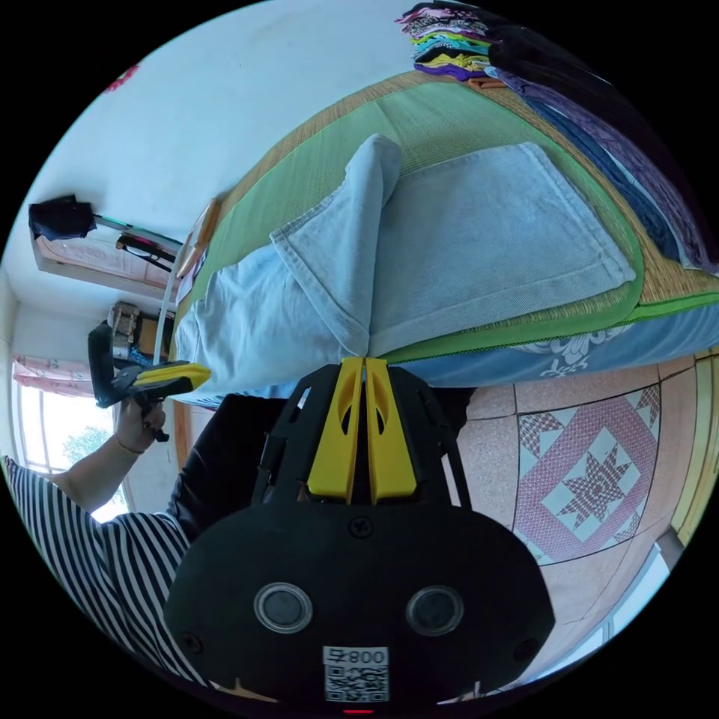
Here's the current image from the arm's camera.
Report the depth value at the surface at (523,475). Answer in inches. Somewhere near 28.3 inches.
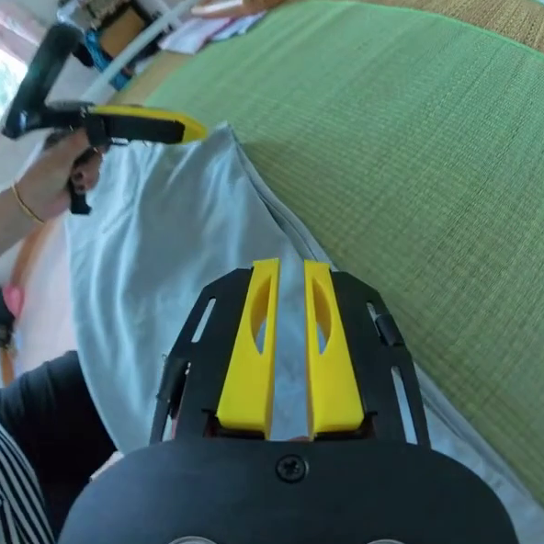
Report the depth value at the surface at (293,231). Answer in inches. Somewhere near 10.2 inches.
